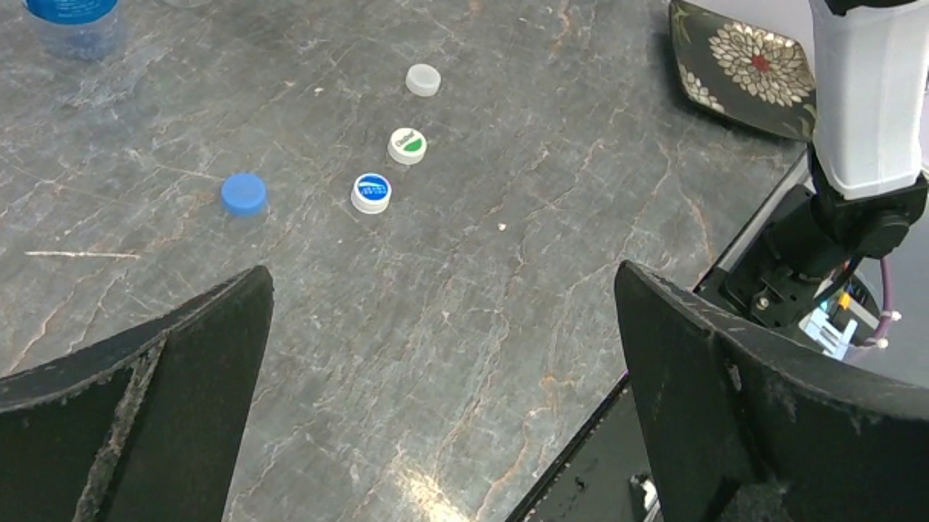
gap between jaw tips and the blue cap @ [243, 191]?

33.2 centimeters

